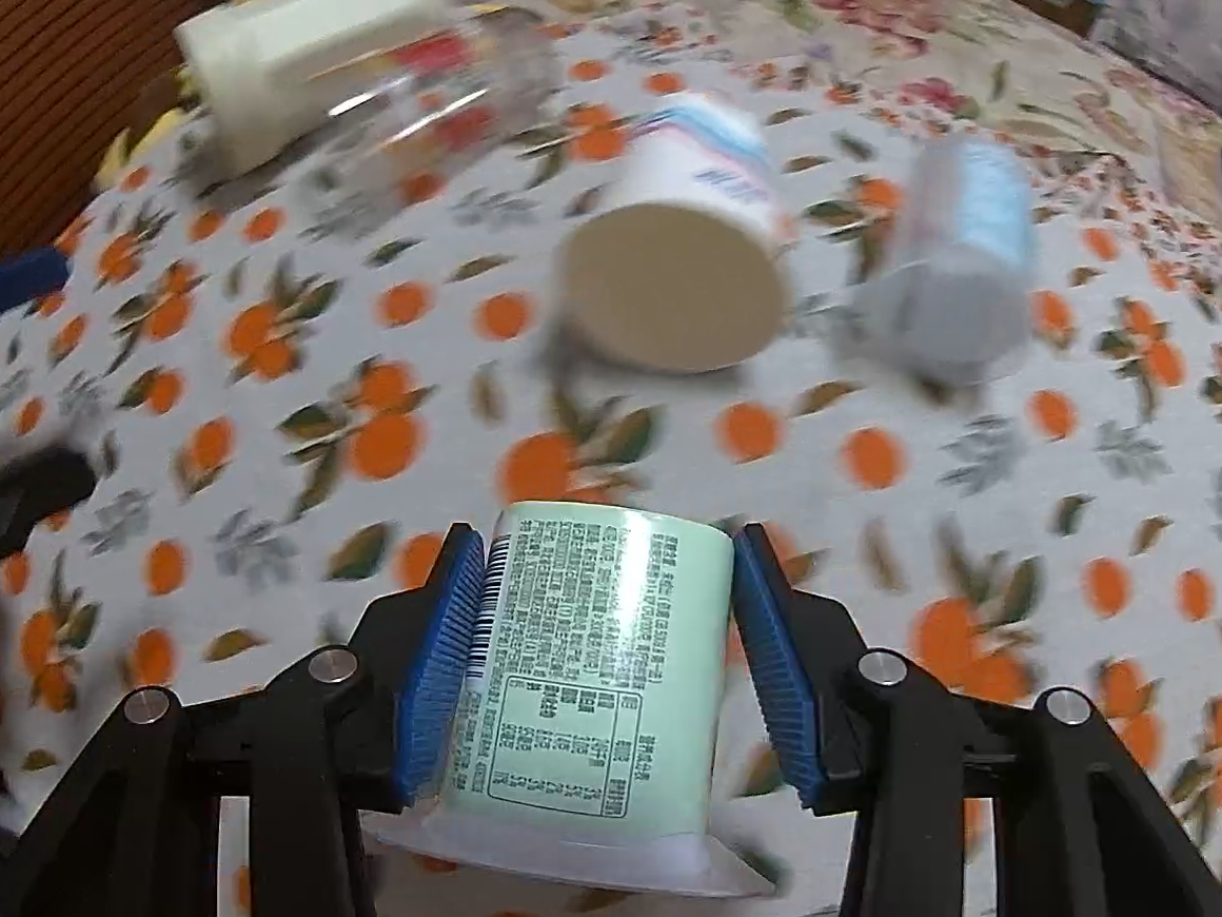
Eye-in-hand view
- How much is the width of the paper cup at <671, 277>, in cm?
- 6.0 centimeters
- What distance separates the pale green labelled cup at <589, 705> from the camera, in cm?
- 8.9 centimeters
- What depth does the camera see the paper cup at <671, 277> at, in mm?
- 186 millimeters
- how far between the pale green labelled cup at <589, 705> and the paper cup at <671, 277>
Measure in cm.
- 12.7 centimeters
